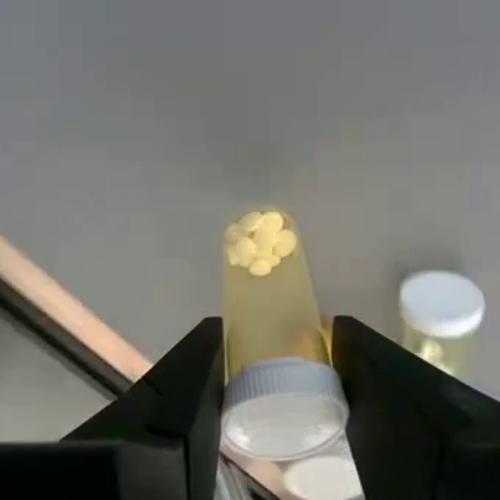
### With the gripper opened to 6.2 cm, will the white cap near (441, 299) fit between the fingers?
yep

### Range to the white cap near (441, 299)? Report lengths in cm. Leave out the unit.
16

